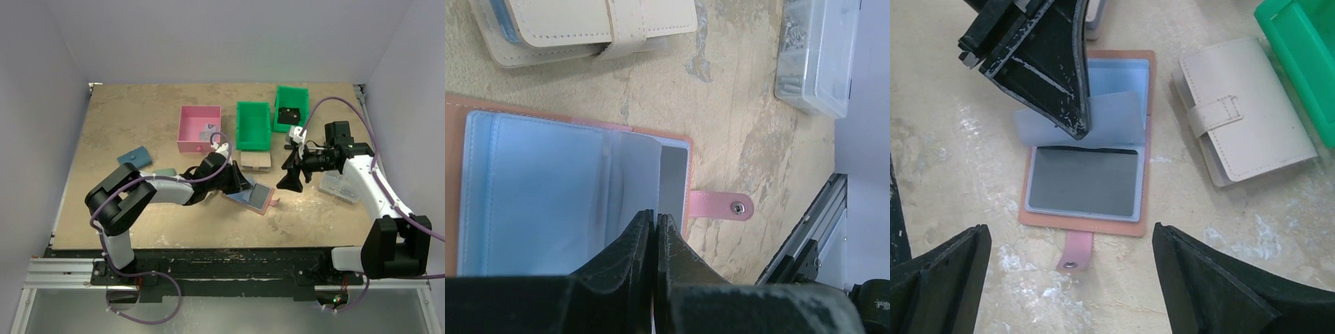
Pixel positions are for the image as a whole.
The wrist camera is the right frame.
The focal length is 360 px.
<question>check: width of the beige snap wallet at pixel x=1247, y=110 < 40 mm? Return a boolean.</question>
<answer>false</answer>
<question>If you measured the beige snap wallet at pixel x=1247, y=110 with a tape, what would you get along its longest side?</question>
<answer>103 mm</answer>
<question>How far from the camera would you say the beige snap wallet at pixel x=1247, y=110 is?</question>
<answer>259 mm</answer>
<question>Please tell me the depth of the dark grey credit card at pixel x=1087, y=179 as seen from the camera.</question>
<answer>302 mm</answer>
